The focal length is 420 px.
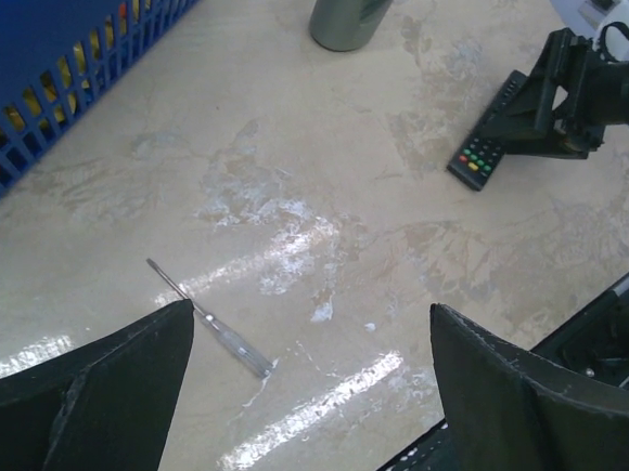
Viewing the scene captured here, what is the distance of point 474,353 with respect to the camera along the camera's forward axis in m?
0.100

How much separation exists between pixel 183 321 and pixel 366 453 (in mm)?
283

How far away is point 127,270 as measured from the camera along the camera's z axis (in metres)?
0.344

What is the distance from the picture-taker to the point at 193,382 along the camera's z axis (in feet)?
1.095

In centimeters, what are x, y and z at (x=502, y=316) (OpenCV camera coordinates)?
(20.0, 8.6, 43.7)

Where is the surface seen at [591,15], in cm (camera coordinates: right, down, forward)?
(27.3, -21.7, 40.3)

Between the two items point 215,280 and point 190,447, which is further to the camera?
point 215,280

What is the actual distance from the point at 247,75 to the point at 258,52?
33 mm

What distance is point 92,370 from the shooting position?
3.41 inches

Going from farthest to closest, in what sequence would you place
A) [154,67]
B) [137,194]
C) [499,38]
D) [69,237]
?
[499,38] > [154,67] > [137,194] > [69,237]

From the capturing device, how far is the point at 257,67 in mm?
437

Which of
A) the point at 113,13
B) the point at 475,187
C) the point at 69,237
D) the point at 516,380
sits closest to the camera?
the point at 516,380

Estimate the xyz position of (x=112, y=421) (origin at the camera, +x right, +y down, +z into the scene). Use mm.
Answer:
(-44, 41, 94)

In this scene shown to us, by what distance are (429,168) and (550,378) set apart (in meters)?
0.408

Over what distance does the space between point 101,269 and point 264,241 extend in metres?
0.133

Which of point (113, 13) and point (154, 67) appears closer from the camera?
point (113, 13)

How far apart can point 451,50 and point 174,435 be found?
20.61 inches

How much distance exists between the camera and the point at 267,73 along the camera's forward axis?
439 millimetres

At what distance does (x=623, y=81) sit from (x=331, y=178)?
27.5 centimetres

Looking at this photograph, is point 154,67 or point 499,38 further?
point 499,38

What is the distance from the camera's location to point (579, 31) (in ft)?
2.105

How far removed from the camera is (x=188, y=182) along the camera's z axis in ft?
1.247

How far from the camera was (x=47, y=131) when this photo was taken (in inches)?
13.08
